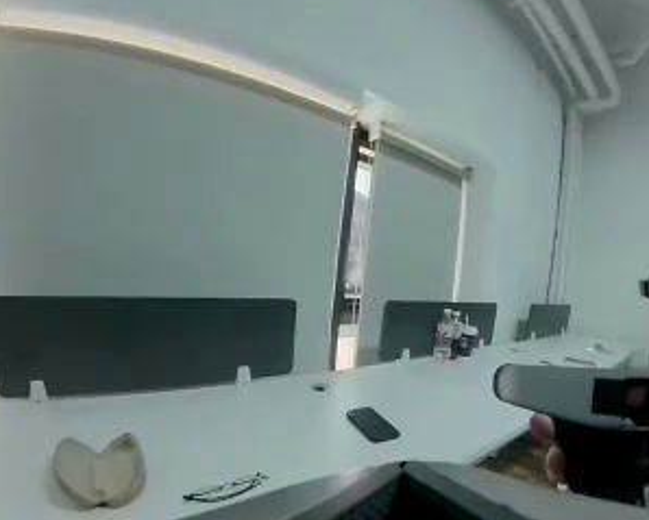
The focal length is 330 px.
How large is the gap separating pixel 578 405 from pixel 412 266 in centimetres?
149.3

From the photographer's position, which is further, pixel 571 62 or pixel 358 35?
pixel 571 62

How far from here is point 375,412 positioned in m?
0.757

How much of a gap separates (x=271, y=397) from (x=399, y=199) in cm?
107.9

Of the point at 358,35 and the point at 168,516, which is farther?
the point at 358,35

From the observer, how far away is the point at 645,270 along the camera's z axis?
1819mm

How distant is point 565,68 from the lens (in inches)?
79.87

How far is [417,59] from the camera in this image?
135.4 cm

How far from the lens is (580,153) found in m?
2.352

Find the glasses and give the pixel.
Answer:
[223, 490]

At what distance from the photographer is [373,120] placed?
1416mm

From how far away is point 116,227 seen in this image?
93.3 cm

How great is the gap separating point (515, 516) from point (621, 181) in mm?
3212

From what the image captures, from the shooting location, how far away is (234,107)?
3.613 feet

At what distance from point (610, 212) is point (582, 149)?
669mm

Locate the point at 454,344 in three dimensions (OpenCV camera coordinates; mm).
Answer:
(552, 364, 1311)

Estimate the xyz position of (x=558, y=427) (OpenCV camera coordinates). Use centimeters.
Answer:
(12.9, 9.4, 13.9)
